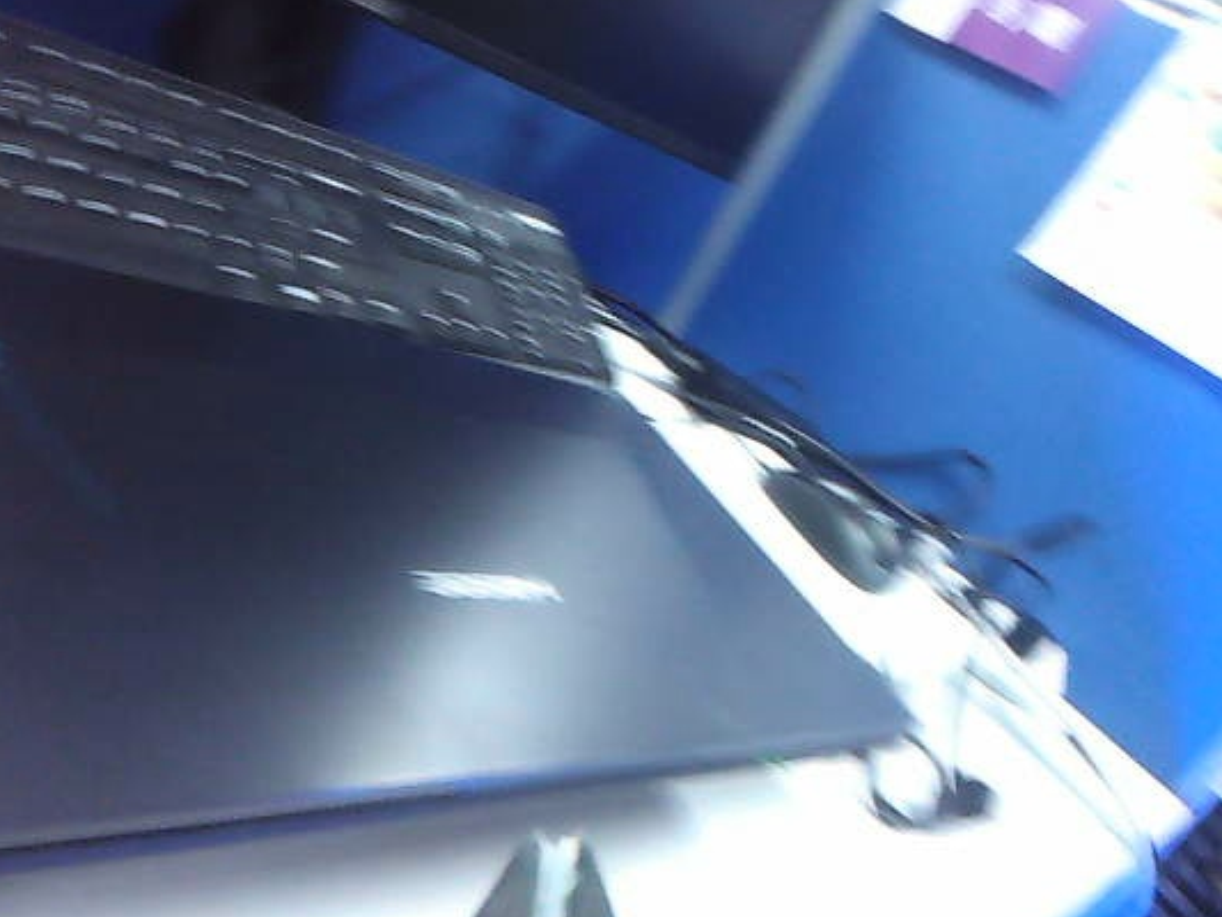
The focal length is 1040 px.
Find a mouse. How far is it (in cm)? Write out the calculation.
Location: (858, 539)
Opposite edges: (766, 476), (893, 567)
Span in the image = sqrt((893 - 766)^2 + (567 - 476)^2) = 156 px
Real span ≈ 9.0 cm
Depth = focal length * real span / span in the image = 1040 * 9.0 / 156 = 60.0 cm
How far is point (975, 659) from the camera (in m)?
0.66
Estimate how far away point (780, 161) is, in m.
0.97
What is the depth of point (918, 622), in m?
0.58
